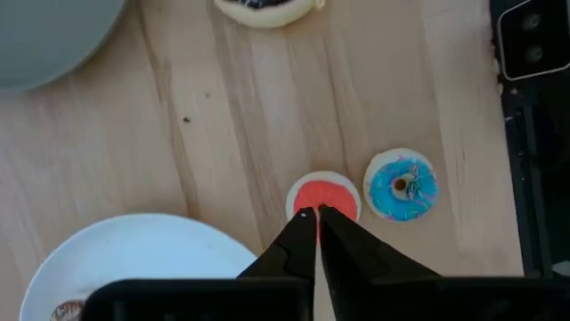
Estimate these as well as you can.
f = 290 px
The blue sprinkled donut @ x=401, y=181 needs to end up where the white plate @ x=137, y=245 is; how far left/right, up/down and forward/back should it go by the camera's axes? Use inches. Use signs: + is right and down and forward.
-7.2, 1.8, 0.6
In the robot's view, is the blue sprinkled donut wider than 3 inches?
No.
